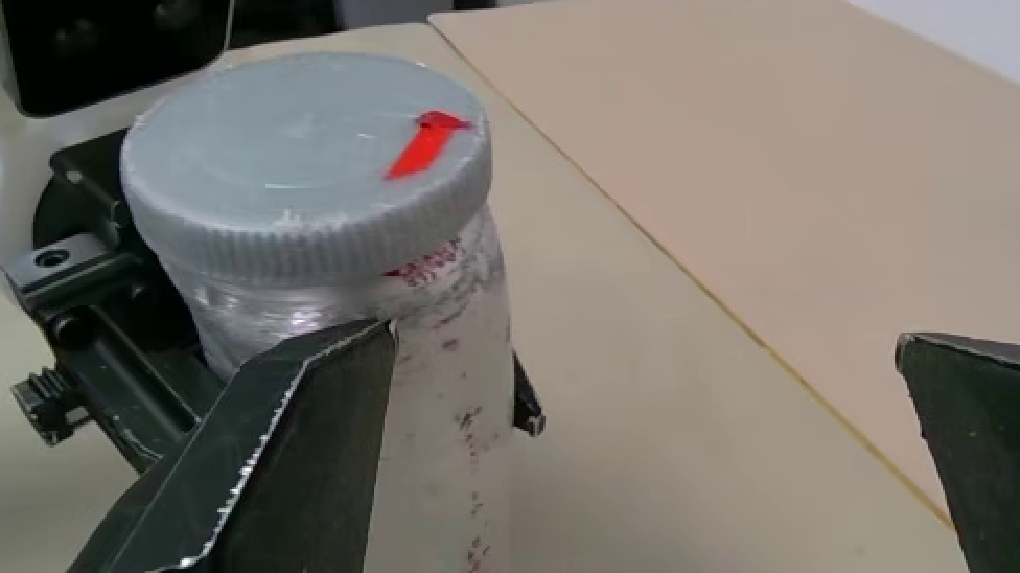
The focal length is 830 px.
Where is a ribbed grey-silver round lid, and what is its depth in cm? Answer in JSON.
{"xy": [258, 182], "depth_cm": 11.8}
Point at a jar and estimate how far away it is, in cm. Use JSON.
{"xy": [310, 189], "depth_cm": 11.6}
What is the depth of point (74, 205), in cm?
14.6
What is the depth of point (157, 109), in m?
0.141
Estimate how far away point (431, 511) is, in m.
0.150
